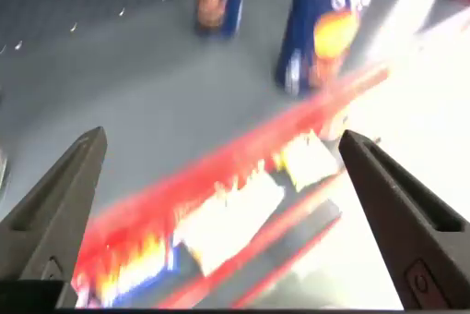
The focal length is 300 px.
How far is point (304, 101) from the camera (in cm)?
34.7
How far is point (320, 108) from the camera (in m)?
0.348
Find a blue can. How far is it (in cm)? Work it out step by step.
Position in the image: (328, 5)
Endpoints: (286, 26), (350, 42)
Size in the image = sqrt((350 - 286)**2 + (42 - 26)**2) = 66 px
True size ~ 6.6 cm
Depth = focal length * true size / size in the image = 300 * 6.6 / 66 = 30.0 cm
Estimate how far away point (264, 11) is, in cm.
46.7
